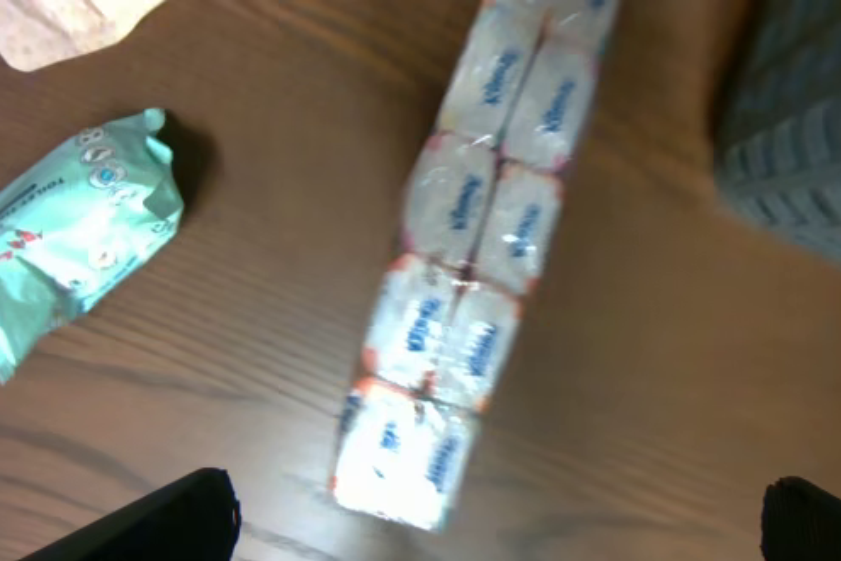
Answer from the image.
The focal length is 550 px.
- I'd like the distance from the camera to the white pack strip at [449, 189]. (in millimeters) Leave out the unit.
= 231
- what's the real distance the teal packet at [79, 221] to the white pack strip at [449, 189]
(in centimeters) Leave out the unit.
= 15.8
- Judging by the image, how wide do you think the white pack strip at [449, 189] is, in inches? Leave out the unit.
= 1.3
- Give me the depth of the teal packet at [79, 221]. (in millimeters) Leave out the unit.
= 232
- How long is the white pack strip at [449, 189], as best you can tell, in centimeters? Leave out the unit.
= 5.0
